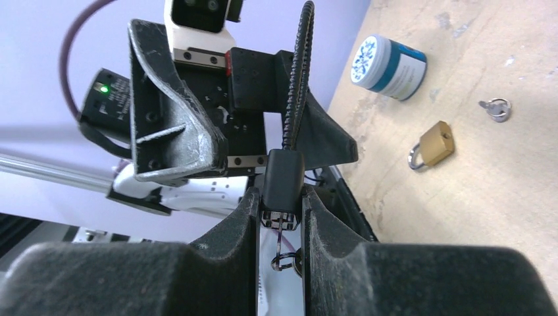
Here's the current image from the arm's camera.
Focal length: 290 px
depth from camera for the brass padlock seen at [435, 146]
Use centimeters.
28.0 centimeters
